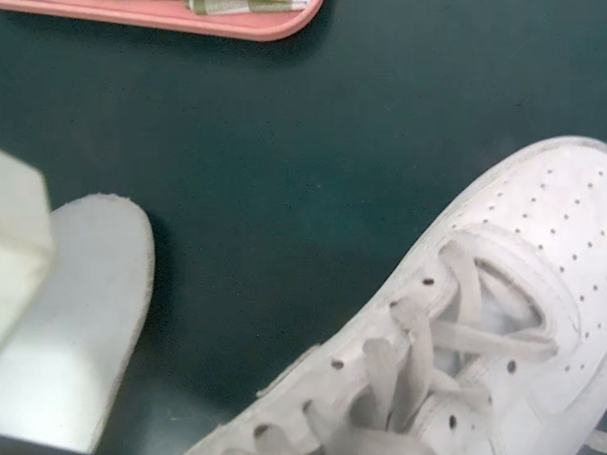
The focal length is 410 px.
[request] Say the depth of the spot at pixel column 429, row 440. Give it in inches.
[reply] 4.4 inches.
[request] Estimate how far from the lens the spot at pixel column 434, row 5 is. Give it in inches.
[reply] 9.5 inches.
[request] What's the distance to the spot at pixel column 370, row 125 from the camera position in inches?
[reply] 9.1 inches.
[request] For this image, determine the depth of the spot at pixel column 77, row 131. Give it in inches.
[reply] 10.1 inches.
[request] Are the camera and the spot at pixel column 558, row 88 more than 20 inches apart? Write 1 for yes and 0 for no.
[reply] 0
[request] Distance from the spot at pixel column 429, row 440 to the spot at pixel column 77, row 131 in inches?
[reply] 9.7 inches.
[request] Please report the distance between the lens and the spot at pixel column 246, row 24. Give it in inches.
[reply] 9.6 inches.
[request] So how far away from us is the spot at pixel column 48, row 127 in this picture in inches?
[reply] 10.3 inches.
